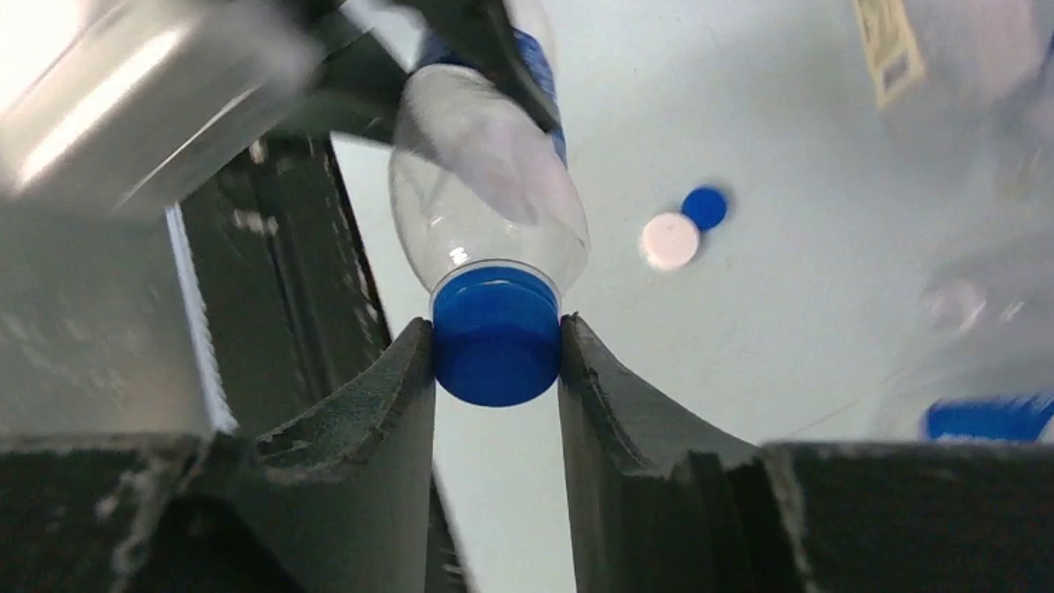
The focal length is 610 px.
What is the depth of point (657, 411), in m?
0.086
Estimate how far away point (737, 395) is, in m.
0.410
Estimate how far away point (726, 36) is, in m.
0.477
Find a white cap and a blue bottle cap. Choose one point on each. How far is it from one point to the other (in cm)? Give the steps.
White cap: pixel (672, 239), depth ≈ 43.0 cm
Blue bottle cap: pixel (498, 336), depth ≈ 13.1 cm
Offset across the image ≈ 12.5 cm
Depth offset = 43.0 - 13.1 = 29.9 cm
Distance = √(offset across the image² + depth offset²) = √(12.5² + 29.9²) = 32.4 cm
